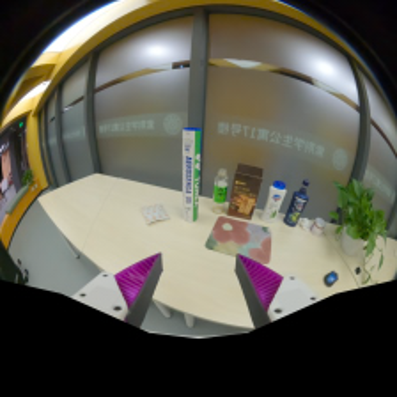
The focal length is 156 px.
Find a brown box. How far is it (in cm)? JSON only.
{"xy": [245, 190], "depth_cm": 62.9}
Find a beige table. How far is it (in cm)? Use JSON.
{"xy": [107, 222], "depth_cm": 63.6}
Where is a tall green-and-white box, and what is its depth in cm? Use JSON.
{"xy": [190, 160], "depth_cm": 52.7}
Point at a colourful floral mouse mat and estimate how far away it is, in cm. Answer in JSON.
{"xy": [238, 234], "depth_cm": 61.4}
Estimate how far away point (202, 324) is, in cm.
84.0
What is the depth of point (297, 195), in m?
0.588
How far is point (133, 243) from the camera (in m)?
0.548
